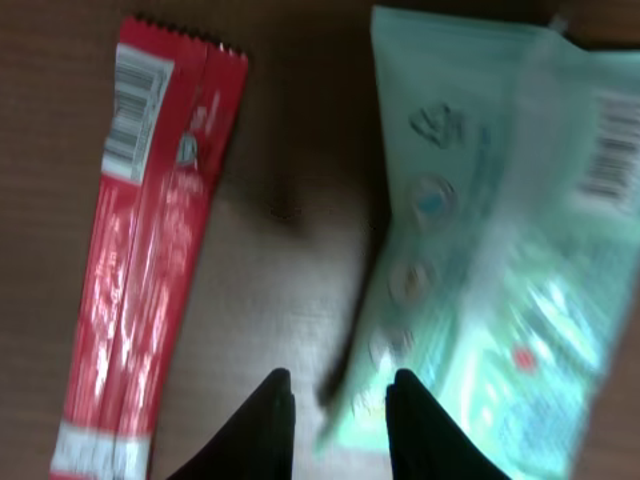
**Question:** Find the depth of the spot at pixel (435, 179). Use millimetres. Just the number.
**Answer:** 95

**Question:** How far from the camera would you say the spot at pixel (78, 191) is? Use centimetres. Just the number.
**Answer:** 13.0

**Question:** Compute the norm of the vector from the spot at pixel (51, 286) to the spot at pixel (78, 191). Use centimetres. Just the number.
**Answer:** 3.3

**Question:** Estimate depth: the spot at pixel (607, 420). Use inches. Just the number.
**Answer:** 5.5

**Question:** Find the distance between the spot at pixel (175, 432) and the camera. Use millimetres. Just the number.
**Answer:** 152

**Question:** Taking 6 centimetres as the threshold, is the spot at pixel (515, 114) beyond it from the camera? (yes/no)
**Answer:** Yes

